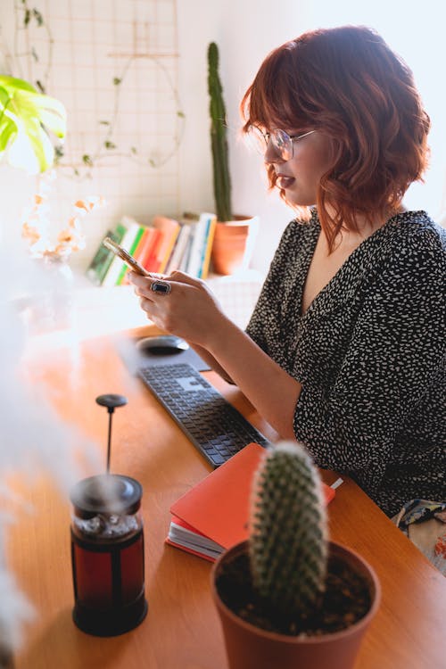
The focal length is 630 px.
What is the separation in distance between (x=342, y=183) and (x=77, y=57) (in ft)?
6.10

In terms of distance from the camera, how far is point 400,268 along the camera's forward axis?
111cm

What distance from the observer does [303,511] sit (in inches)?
18.2

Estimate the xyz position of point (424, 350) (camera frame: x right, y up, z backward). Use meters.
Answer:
(0.34, -0.03, -1.07)

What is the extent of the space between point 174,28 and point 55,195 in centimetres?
89

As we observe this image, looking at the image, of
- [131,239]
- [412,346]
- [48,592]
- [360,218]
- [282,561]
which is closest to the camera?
[282,561]

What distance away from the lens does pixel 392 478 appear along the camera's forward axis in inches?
46.8

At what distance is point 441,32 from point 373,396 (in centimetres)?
130

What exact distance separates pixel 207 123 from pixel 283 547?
2667 mm

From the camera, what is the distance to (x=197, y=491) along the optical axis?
0.90m

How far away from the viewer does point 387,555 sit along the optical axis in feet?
2.75

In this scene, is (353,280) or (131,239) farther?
(131,239)

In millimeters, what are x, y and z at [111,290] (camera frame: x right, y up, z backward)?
(-467, 184, -2633)

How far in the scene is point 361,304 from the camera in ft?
3.91

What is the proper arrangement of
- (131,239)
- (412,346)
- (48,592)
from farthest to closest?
(131,239) > (412,346) > (48,592)

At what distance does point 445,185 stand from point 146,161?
1446 mm

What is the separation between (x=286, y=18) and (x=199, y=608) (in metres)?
2.37

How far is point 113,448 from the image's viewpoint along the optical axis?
3.66ft

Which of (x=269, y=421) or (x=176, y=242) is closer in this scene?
(x=269, y=421)

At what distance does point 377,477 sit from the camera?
113 cm

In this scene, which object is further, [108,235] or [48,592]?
[108,235]

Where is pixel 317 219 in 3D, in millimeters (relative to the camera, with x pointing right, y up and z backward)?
(230, 280, -1538)

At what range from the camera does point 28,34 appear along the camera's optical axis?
8.32 ft
